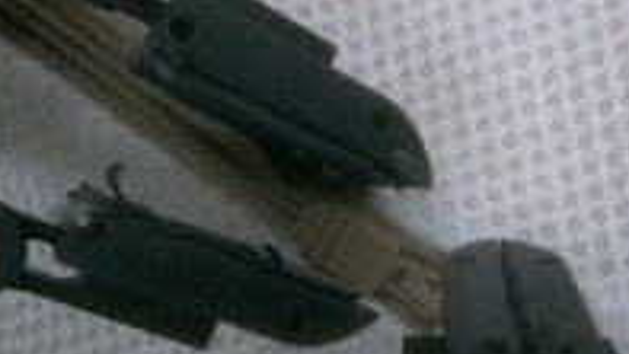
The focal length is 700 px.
- Camera distance of the slider at [343, 243]?
[A] 79 mm [B] 165 mm [C] 115 mm [D] 239 mm
- [C] 115 mm
- between the point at [46, 304] and the point at [541, 180] which is further from camera
[A] the point at [46, 304] [B] the point at [541, 180]
- [A] the point at [46, 304]
- distance the slider at [343, 243] and the point at [46, 304]
[A] 18 mm [B] 62 mm [C] 10 mm [D] 33 mm
- [B] 62 mm
- What's the camera's distance to the point at [119, 301]?
[A] 43 mm [B] 99 mm [C] 65 mm [D] 149 mm
- [B] 99 mm
- Does the point at [129, 234] lie beyond 200 mm of the camera?
[A] Yes [B] No
- [B] No
- Verify: the point at [234, 215] has smaller depth from the camera than the point at [174, 288].
[A] No [B] Yes
- [A] No
